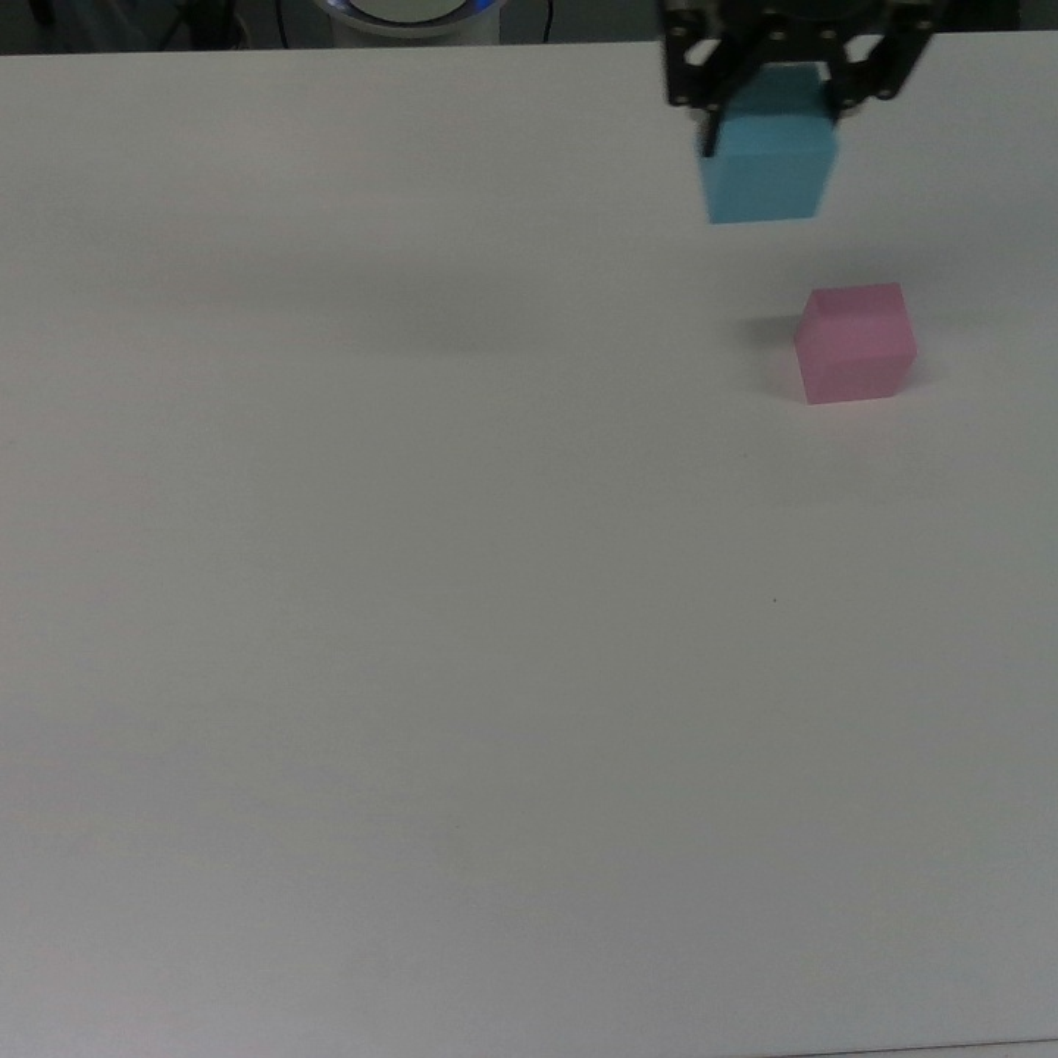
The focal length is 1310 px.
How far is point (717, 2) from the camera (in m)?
0.643
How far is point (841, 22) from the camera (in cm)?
64.9
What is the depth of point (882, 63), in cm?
68.0
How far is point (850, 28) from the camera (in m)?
0.654
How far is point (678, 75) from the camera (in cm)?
67.5
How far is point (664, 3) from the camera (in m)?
0.648
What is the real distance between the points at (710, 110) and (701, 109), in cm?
0.7
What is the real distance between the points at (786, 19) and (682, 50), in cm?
5.3
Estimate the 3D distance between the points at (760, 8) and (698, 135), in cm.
9.4
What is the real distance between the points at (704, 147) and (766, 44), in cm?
8.4
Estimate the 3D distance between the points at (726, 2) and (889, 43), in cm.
9.7
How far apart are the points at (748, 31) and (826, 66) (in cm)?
4.7
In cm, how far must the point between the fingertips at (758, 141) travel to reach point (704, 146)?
3.7
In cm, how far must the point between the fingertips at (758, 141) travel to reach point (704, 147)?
3.7
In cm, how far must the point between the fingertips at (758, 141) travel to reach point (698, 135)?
4.0
